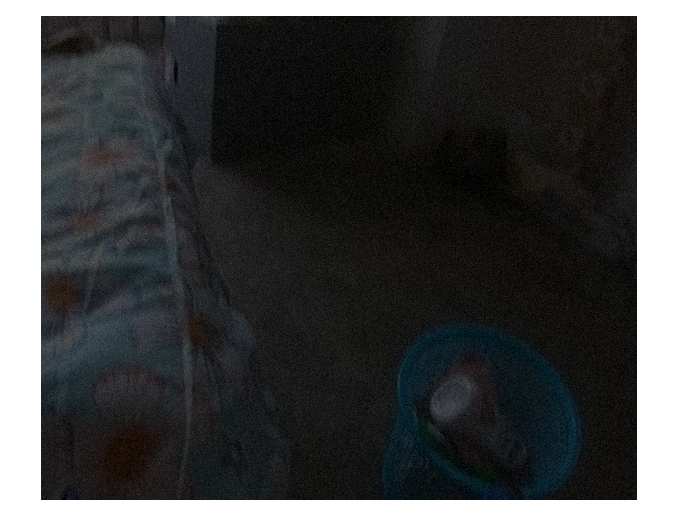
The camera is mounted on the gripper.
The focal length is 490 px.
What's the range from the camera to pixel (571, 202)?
Close to 1.4 m.
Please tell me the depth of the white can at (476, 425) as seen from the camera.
I'd estimate 0.5 m.
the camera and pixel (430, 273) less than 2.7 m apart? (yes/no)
yes
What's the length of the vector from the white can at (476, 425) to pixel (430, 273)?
It's about 0.6 m.
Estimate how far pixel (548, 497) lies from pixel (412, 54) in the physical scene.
My estimate is 1.3 m.
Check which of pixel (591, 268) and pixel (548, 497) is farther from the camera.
Pixel (591, 268), it's more distant.
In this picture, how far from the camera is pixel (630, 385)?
Close to 1.0 m.
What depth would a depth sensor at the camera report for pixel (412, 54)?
1.5 m.
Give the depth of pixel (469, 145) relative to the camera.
It's about 1.5 m away.
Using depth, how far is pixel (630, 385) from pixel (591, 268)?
0.4 m
